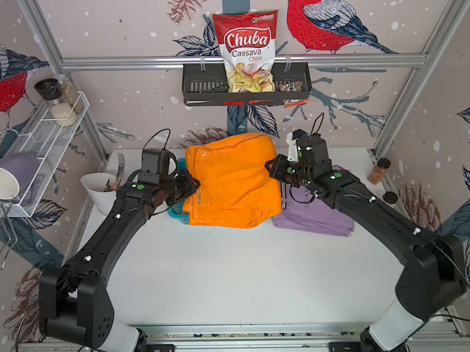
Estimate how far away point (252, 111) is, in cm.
115.4
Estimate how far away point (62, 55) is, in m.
0.934
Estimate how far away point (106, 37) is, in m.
0.907
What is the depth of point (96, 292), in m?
0.422
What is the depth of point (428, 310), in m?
0.457
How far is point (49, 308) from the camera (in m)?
0.435
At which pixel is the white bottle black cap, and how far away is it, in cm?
(390, 197), 96.3 cm
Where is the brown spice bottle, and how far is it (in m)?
(376, 176), 1.090 m
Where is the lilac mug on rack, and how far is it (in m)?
(9, 177), 0.617 m
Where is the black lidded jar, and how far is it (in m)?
(49, 89), 0.794 m
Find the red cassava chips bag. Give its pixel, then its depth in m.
(246, 39), 0.815 m
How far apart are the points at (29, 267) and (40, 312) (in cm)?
49.6
